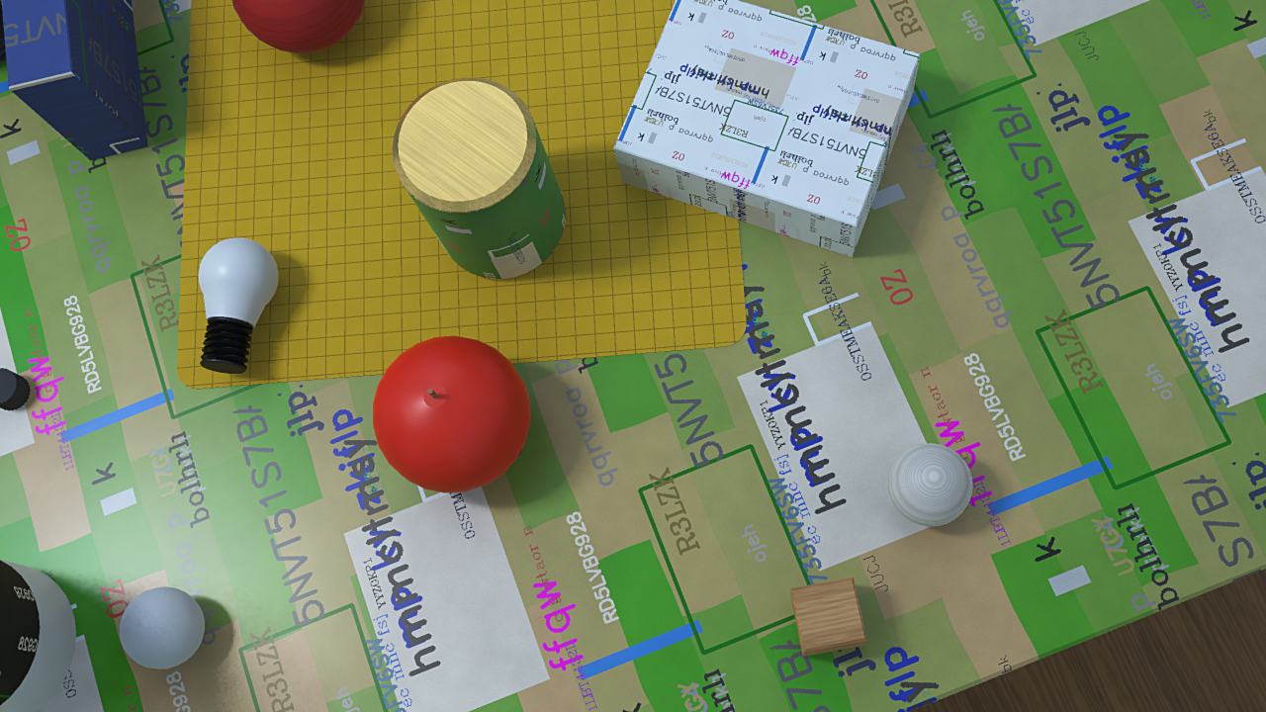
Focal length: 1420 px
What's the distance between the ball at pixel (161,628) and the can at pixel (481,176)? 0.285 meters
What's the distance between the block at pixel (828,616) and the surface at (1022,444)? 0.145 meters
What's the distance between the surface at (759,22) and the bulb at pixel (233,300)? 0.328 meters
What's the distance between the surface at (849,289) and the surface at (639,313)? 0.117 meters
What's the distance between the surface at (475,110) and the surface at (134,534)? 0.307 meters
quick q: the ball at pixel (161,628) under 2 meters from the cam? yes
What's the distance to the block at pixel (828,616) from the camera position? 0.709 meters
How far does the can at pixel (481,176) lie from the point of view of this shot? 0.708 meters
